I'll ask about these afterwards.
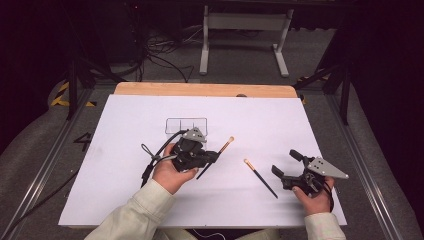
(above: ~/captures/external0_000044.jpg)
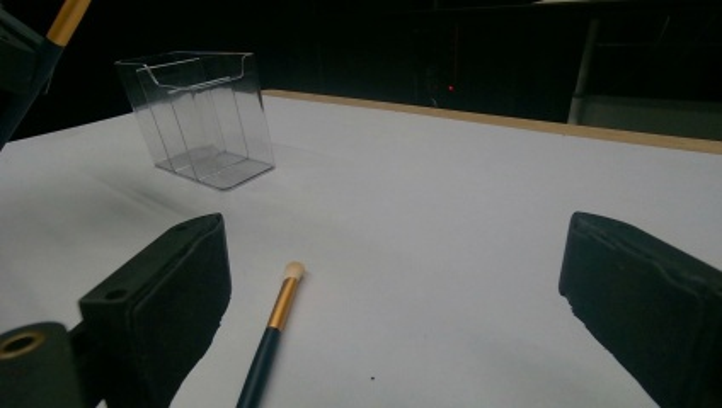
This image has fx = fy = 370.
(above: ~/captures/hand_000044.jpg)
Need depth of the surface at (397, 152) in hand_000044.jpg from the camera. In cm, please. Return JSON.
{"result_cm": 36.0}
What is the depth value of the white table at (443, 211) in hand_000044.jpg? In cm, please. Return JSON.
{"result_cm": 25.7}
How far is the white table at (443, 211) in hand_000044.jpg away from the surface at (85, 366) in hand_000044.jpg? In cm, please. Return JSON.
{"result_cm": 22.7}
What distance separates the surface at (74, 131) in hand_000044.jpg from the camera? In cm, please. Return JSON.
{"result_cm": 50.9}
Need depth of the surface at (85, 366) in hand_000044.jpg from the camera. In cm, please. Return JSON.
{"result_cm": 5.3}
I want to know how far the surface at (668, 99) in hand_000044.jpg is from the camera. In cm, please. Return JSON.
{"result_cm": 134.8}
